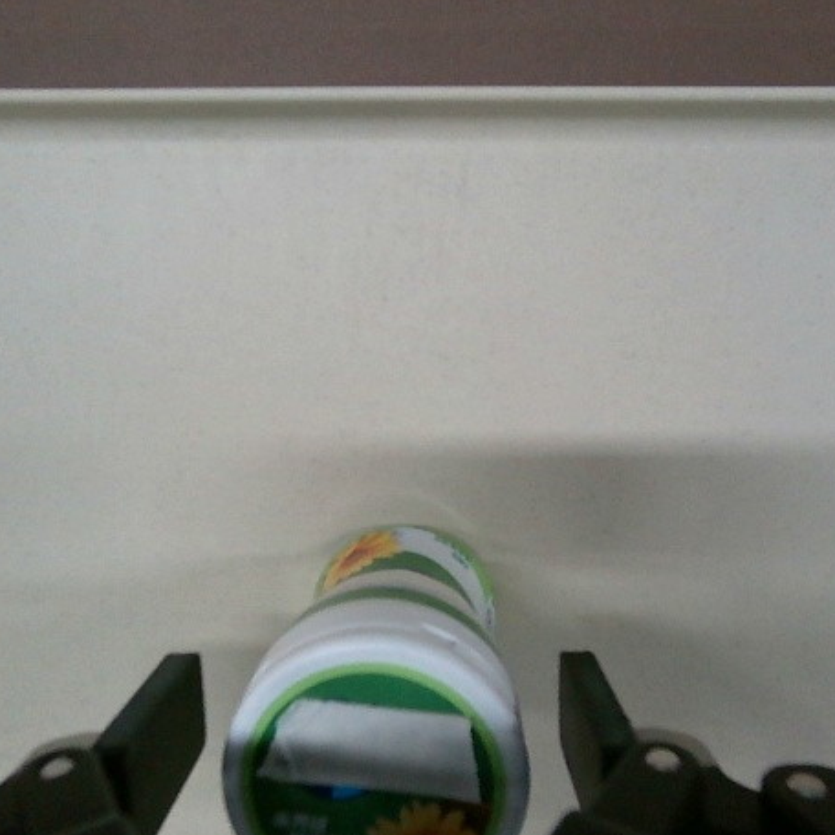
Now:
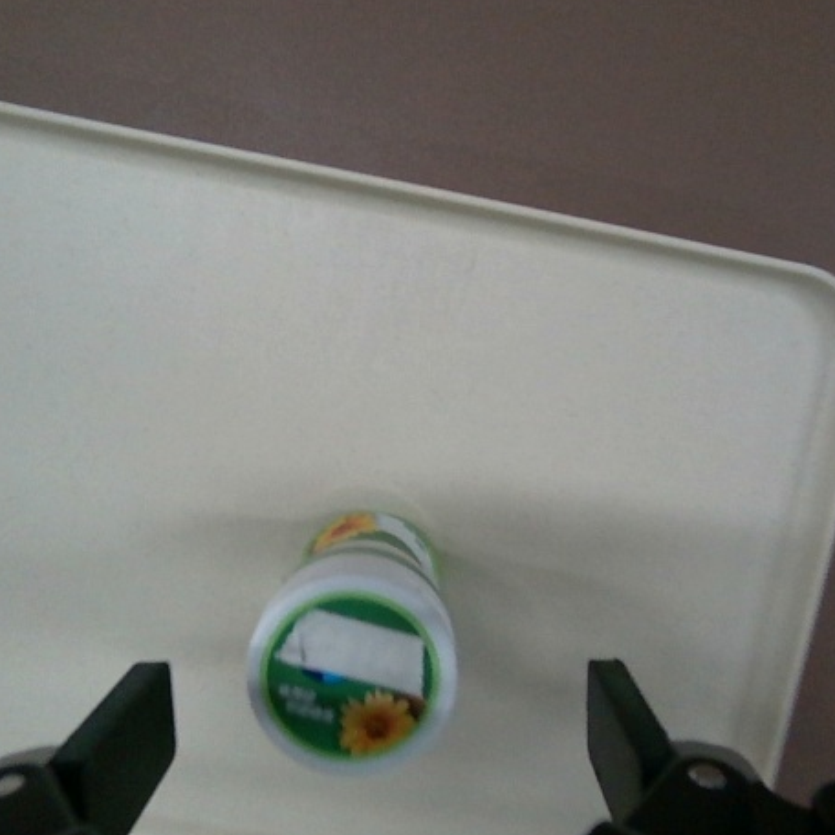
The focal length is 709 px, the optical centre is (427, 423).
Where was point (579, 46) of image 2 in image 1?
out of view
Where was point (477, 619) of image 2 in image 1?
[552, 640]
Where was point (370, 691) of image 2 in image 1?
[406, 803]
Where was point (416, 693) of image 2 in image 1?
[472, 797]
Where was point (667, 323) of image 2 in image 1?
[739, 209]
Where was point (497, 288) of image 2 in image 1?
[502, 206]
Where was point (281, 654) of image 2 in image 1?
[266, 770]
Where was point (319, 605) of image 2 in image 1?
[308, 692]
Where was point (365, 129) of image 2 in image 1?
[293, 32]
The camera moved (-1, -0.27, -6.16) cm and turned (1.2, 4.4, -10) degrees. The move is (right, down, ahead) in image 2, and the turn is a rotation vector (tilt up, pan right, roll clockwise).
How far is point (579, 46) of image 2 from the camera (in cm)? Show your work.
Match in image 1: out of view, so can't triangulate
Estimated depth: about 25.0 cm
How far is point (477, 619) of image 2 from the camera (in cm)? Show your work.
Match in image 1: (552, 640)
Lens distortion: small
Without the rotation = (552, 640) rotated by (-1.2, -4.4, 10) degrees = (457, 668)
Disparity in y = 668 - 619 = 49 px
Pixels from centre = 668 - 423 = 245 px
Depth = (focal length * move down - pixels from centre * move ahead) / disparity = (709 * (-0.27) - 245 * (-6.16)) / 49 = (-191.43 - (-1509.2)) / 49 = 1317.77 / 49 = 26.9 cm
